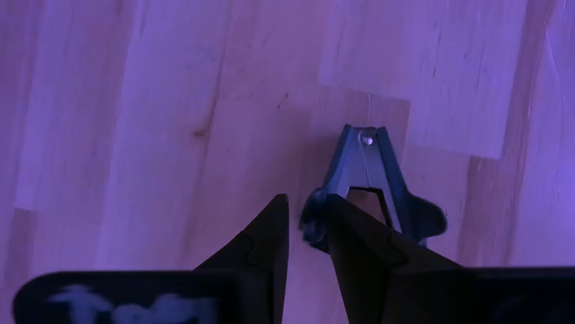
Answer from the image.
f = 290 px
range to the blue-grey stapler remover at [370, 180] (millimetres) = 116
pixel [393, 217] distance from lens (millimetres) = 113
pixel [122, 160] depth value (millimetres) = 133
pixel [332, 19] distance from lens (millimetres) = 131
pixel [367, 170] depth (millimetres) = 117
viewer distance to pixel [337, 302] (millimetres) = 130
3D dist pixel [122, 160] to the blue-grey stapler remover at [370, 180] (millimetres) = 110
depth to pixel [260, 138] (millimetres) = 131
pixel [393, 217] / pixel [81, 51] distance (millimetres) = 157
